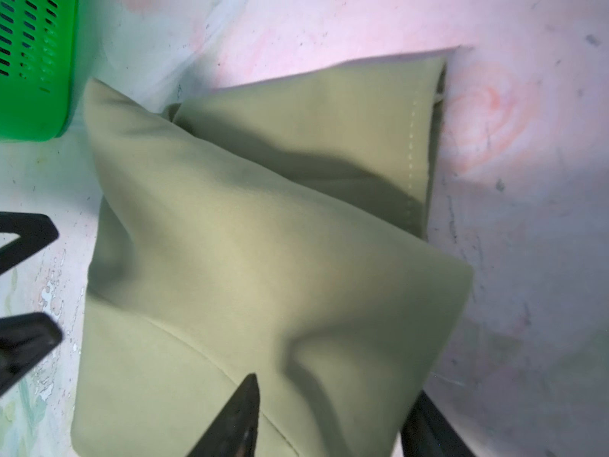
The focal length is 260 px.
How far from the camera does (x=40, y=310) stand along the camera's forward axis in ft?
0.918

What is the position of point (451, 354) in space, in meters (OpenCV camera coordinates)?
(0.057, 0.046, 0.094)

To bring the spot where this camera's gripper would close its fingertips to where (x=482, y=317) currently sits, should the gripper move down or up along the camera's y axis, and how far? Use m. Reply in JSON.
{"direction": "up", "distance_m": 0.023}

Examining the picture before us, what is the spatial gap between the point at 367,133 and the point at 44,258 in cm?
34.0

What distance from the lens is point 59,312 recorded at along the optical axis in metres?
0.258

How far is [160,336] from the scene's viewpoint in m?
0.152

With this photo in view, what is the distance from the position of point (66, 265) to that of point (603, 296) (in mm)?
361

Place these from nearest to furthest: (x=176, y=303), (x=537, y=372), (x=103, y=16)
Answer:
(x=537, y=372), (x=176, y=303), (x=103, y=16)

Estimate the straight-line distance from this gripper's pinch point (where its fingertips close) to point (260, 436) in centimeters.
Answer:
5.8

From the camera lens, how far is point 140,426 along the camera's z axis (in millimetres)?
171

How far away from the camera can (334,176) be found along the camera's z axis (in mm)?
110

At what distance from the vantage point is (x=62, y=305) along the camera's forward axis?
10.06 inches

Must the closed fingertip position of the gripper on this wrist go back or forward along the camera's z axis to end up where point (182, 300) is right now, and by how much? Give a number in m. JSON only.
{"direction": "forward", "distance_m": 0.046}

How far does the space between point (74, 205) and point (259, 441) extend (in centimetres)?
25.1

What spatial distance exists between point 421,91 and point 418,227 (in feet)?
0.157

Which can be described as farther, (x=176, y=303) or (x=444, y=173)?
(x=176, y=303)

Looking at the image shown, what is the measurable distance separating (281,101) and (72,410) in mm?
309

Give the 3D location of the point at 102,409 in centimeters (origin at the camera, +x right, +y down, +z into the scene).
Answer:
(-15.1, 12.8, 20.1)

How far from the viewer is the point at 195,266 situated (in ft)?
0.429

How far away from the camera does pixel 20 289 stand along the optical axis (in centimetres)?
30.7

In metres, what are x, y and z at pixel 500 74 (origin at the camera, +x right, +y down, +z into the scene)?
(0.071, -0.052, 0.090)

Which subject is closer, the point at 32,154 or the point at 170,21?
the point at 170,21

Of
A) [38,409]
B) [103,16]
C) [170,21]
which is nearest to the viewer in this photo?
[170,21]

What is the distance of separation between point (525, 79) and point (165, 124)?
0.541ft

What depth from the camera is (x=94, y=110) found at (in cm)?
17.0

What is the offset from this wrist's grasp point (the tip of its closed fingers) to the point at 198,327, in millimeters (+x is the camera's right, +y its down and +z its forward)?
(-59, -7, 42)

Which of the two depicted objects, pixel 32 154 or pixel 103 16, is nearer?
pixel 103 16
